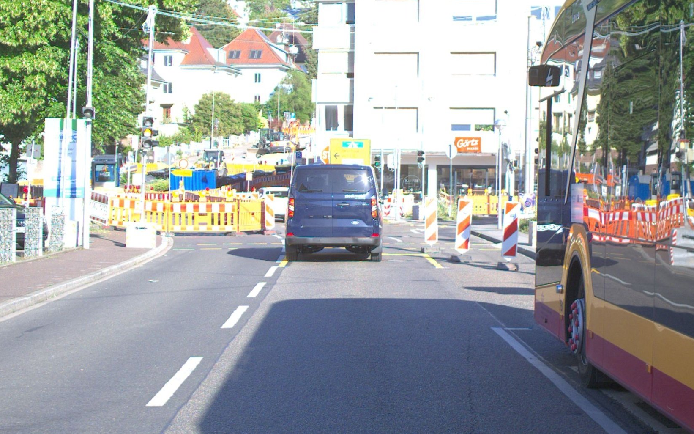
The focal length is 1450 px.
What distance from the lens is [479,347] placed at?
14.1 metres

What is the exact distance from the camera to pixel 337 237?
28461mm

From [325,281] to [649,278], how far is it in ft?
48.3

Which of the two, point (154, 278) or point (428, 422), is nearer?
point (428, 422)

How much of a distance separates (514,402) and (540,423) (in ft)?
3.34

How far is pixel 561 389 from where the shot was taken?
11.0 metres

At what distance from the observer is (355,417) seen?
9.66 meters

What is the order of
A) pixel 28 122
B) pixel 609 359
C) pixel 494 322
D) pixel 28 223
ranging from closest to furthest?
pixel 609 359, pixel 494 322, pixel 28 223, pixel 28 122

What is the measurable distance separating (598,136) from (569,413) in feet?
9.74

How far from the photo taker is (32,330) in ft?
52.6

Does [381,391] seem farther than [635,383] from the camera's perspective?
Yes

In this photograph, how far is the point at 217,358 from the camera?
1296cm

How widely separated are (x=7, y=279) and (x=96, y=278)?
1923 millimetres

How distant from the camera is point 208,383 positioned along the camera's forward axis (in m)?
11.3

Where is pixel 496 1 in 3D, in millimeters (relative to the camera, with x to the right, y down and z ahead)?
(8086, -11578, 78321)

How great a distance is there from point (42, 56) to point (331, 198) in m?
18.1

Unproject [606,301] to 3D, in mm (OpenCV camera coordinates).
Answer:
(1853, 603, 10373)

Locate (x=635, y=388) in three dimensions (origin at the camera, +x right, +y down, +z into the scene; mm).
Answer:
(1835, 1085, 9223)

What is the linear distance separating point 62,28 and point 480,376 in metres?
34.0

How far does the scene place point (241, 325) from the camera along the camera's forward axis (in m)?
16.3

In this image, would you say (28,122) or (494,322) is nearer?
(494,322)

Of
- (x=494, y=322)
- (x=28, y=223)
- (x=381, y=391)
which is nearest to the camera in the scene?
(x=381, y=391)

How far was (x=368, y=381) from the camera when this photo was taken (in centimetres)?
1149
